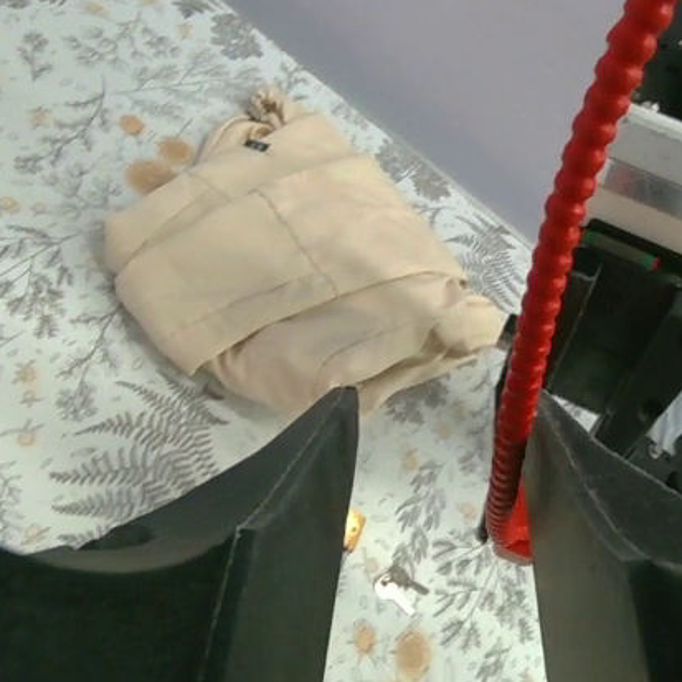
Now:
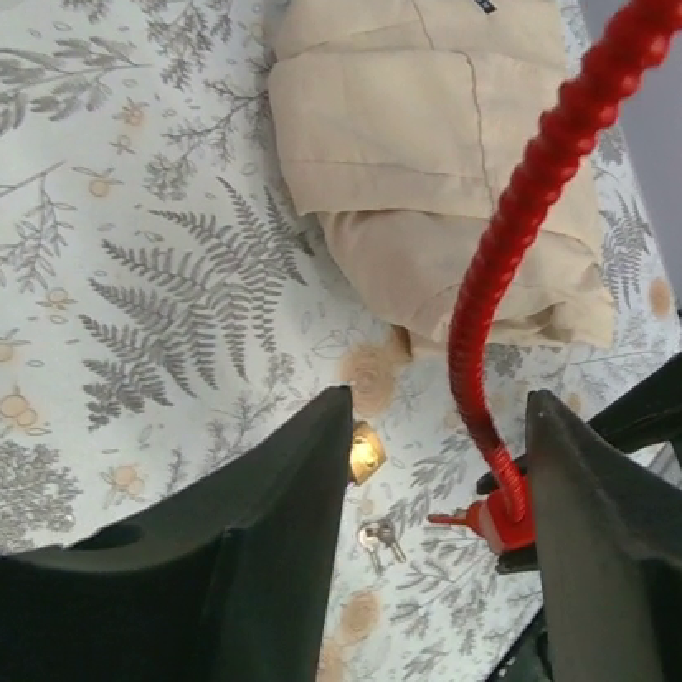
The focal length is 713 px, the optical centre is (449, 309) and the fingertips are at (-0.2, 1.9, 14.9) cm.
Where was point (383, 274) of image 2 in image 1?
[275, 381]
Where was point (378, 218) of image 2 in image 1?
[249, 344]
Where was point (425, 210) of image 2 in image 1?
[280, 318]
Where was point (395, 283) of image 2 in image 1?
[285, 382]
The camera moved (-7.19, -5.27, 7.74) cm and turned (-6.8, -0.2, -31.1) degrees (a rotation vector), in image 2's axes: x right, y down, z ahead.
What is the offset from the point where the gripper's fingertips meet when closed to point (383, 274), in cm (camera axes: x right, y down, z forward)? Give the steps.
In image 1: (275, 381)
Lens distortion: small
With the camera's turn undone = (275, 381) rotated by (6.8, 0.2, 31.1) degrees = (287, 201)
Disparity in x = 287 - 383 = -96 px
Pixels from centre = 287 - 449 = -162 px
Depth = (focal length * move right - pixels from centre * move ahead) / disparity = (713 * (-7.19) - (-162) * 7.74) / (-96) = (-5126.47 - (-1253.88)) / (-96) = -3872.59 / (-96) = 40.3 cm
Right of the camera = (x - centre x) * depth / focal length = (383 - 449) * 40.3 / 713 = -3.7 cm
Down from the camera = (y - centre y) * depth / focal length = (274 - 309) * 40.3 / 713 = -2.0 cm
From the fingertips = (right, down, depth) - fingertips = (-3.7, -2.0, 40.3) - (-0.2, 1.9, 14.9) = (-3.5, -3.9, 25.4) cm
Is that point where the fingertips would close? no
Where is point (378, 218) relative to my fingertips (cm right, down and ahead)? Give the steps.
In image 1: (249, 344)
Lens distortion: small
With the camera's turn undone = (249, 344) rotated by (6.8, 0.2, 31.1) degrees = (283, 155)
Disparity in x = 283 - 378 = -95 px
Pixels from centre = 283 - 449 = -166 px
Depth = (focal length * move right - pixels from centre * move ahead) / disparity = (713 * (-7.19) - (-166) * 7.74) / (-95) = (-5126.47 - (-1284.84)) / (-95) = -3841.63 / (-95) = 40.4 cm
Right of the camera = (x - centre x) * depth / focal length = (378 - 449) * 40.4 / 713 = -4.0 cm
Down from the camera = (y - centre y) * depth / focal length = (218 - 309) * 40.4 / 713 = -5.2 cm
From the fingertips = (right, down, depth) - fingertips = (-4.0, -5.2, 40.4) - (-0.2, 1.9, 14.9) = (-3.8, -7.1, 25.5) cm
Is that point where the fingertips would close? no
